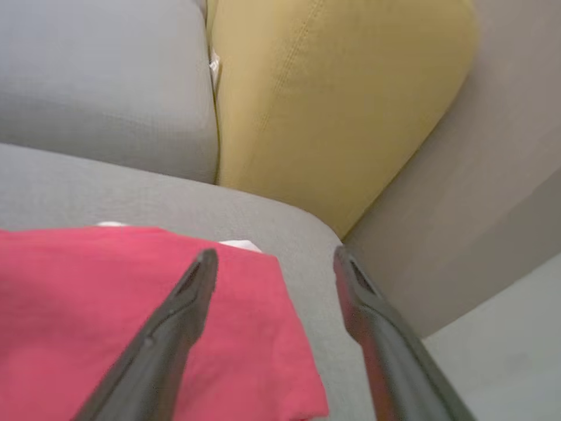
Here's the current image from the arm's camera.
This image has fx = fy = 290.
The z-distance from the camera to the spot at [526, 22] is 40.6 cm.
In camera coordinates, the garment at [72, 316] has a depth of 11.8 cm.
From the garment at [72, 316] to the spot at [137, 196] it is 18.6 cm.
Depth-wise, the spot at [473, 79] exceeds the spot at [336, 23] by 9.4 cm.
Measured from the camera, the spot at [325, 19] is 36.5 cm away.
